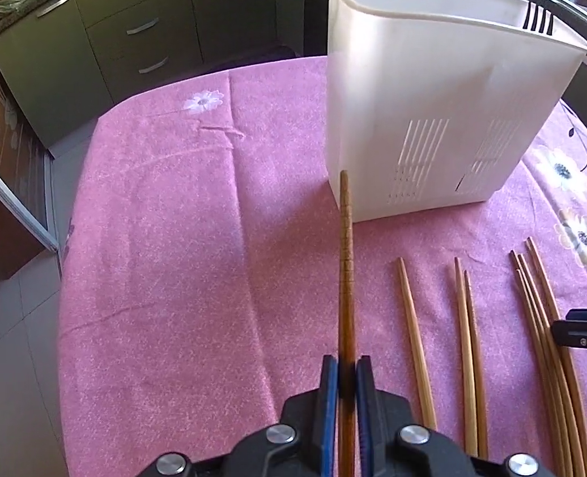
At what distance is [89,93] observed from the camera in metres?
1.307

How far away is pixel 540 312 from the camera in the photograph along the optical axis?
0.642 feet

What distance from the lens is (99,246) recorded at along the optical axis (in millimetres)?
251

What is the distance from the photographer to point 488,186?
0.760ft

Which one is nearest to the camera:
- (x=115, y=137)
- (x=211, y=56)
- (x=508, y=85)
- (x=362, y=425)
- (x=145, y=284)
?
(x=362, y=425)

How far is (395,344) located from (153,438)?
0.533 feet

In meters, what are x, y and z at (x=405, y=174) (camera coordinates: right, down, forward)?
(0.068, -0.040, 0.204)

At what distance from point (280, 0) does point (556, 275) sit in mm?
1688

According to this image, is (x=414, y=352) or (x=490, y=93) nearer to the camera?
(x=490, y=93)

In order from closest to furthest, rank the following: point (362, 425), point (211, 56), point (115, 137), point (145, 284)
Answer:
point (362, 425) < point (145, 284) < point (115, 137) < point (211, 56)

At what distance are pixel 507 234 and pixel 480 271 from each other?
0.154ft

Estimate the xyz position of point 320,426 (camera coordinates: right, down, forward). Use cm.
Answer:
(0.6, 4.6, 7.7)

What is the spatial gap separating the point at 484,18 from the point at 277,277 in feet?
0.711

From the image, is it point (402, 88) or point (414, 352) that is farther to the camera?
point (414, 352)

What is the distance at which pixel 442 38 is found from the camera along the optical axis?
0.120m

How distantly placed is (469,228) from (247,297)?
6.68 inches

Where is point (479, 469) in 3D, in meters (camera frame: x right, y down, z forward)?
(0.043, 0.054, 0.060)

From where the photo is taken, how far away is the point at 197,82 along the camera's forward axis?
361mm

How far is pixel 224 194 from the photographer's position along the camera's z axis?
0.267 m

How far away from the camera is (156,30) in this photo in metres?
1.266

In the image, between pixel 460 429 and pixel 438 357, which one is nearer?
pixel 460 429

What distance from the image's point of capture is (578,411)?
0.512 ft

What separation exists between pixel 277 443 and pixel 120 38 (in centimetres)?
164.4
